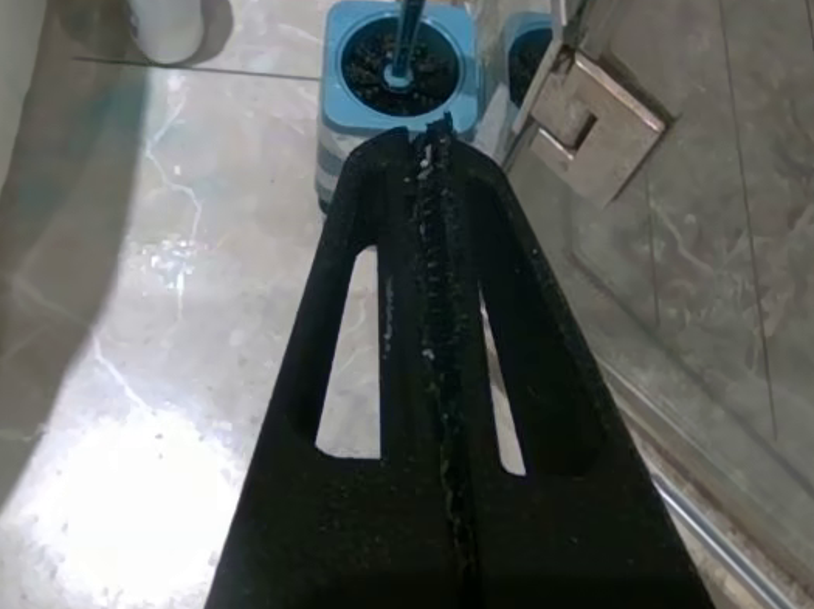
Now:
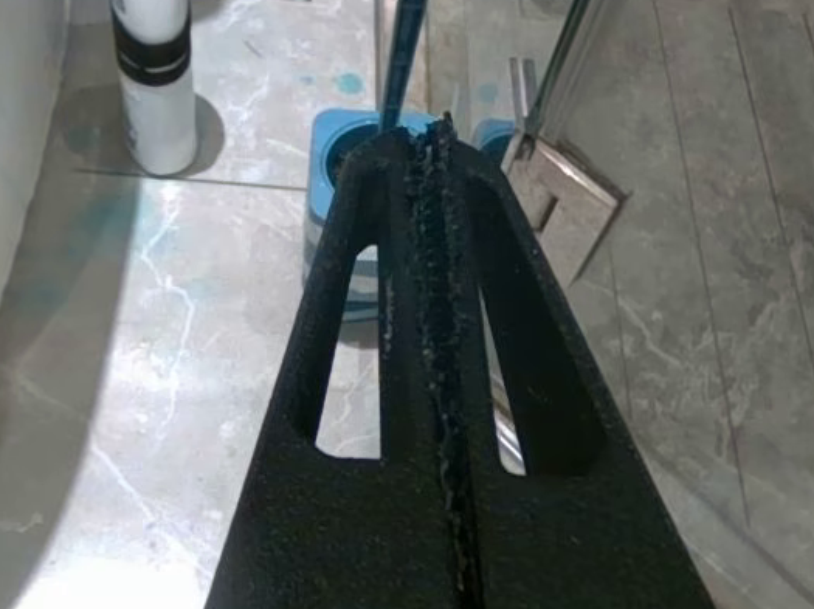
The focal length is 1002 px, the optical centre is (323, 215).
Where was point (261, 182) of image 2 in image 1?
[272, 71]
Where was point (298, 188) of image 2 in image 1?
[312, 78]
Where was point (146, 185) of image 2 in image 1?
[150, 75]
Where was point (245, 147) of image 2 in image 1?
[255, 33]
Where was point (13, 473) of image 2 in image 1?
[16, 378]
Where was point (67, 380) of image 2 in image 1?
[69, 283]
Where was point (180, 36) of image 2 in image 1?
out of view
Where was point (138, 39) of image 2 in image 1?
out of view
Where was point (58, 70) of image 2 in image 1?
out of view
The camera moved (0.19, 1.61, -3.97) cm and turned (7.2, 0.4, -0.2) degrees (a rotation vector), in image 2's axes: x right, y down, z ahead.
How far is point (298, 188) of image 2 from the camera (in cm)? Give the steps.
Same point in image 1: (312, 78)
Lens distortion: small
Corrected for the turn = (312, 78) rotated by (-7.2, -0.4, 0.2) degrees = (305, 205)
Shift in y = 205 − 188 = 17 px
Pixels from centre = 205 − 215 = -10 px
Depth = (focal length × move down − pixels from centre × move ahead) ÷ shift = (1002 × 1.61 − (-10) × (-3.97)) ÷ 17 = (1613.22 − 39.7) ÷ 17 = 1573.52 ÷ 17 = 92.6 cm
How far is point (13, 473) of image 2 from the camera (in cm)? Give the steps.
Same point in image 1: (16, 378)
Lens distortion: small
Corrected for the turn = (16, 378) rotated by (-7.2, -0.4, 0.2) degrees = (-2, 510)
Shift in y = 510 − 473 = 37 px
Pixels from centre = 510 − 215 = 295 px
Depth = (focal length × move down − pixels from centre × move ahead) ÷ shift = (1002 × 1.61 − 295 × (-3.97)) ÷ 37 = (1613.22 − (-1171.15)) ÷ 37 = 2784.37 ÷ 37 = 75.3 cm
